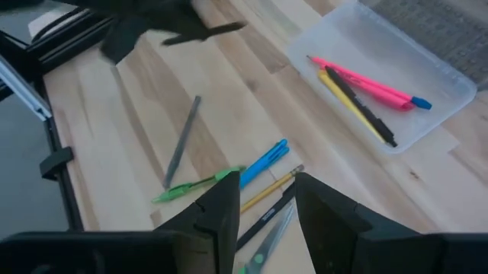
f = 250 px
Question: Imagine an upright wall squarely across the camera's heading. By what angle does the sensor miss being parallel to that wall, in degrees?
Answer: 66 degrees

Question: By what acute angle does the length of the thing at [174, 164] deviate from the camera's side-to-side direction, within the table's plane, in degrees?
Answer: 75 degrees

